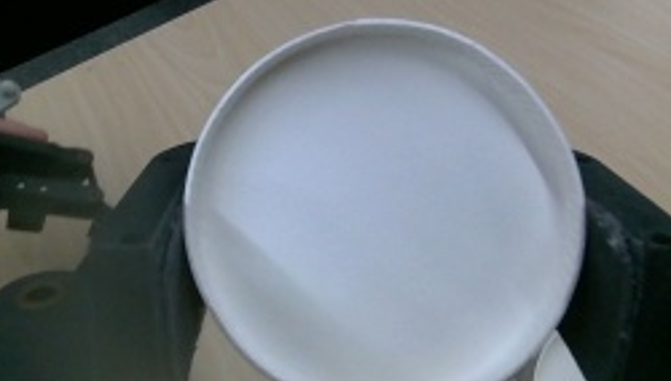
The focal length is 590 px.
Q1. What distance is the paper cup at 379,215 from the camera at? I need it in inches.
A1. 3.3 inches.

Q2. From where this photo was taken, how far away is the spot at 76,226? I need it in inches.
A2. 15.3 inches.

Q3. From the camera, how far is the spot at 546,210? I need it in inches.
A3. 3.3 inches.

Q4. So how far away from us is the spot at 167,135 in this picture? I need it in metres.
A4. 0.424 metres.

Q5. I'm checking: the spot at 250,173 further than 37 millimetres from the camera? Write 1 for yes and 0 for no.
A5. 1

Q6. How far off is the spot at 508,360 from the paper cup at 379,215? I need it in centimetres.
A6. 2.5 centimetres.

